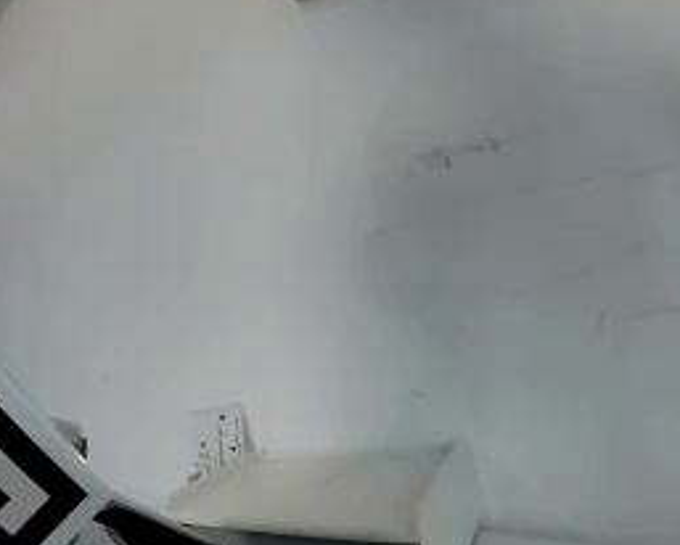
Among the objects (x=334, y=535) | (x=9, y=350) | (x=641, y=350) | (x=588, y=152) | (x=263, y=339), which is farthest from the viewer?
(x=9, y=350)

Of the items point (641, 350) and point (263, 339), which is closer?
point (641, 350)

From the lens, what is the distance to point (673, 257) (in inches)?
9.76

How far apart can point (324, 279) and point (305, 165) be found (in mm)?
113

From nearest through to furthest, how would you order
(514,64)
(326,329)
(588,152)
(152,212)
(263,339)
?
(588,152) < (514,64) < (326,329) < (263,339) < (152,212)

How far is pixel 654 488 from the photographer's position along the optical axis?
0.230 meters

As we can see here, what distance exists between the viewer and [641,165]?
0.865ft

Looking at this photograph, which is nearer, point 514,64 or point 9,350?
point 514,64

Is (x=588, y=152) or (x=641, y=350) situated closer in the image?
(x=641, y=350)

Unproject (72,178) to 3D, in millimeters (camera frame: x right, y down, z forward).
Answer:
(-446, -182, 628)

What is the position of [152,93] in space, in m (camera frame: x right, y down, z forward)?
(-0.247, -0.253, 0.524)

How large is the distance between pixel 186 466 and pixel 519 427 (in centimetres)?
42.4

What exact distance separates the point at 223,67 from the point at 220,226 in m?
0.188

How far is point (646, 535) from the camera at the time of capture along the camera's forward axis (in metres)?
0.225

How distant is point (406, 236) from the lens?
0.347m

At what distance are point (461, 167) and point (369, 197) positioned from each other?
8.3 cm

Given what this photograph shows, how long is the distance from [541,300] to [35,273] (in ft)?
2.841

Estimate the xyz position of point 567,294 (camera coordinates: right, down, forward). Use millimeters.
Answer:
(170, 10, 282)

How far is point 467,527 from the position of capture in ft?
0.851

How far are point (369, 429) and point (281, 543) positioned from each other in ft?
0.493

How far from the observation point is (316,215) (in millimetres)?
392

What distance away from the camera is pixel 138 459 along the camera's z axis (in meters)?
0.529

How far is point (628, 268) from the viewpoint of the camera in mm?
263
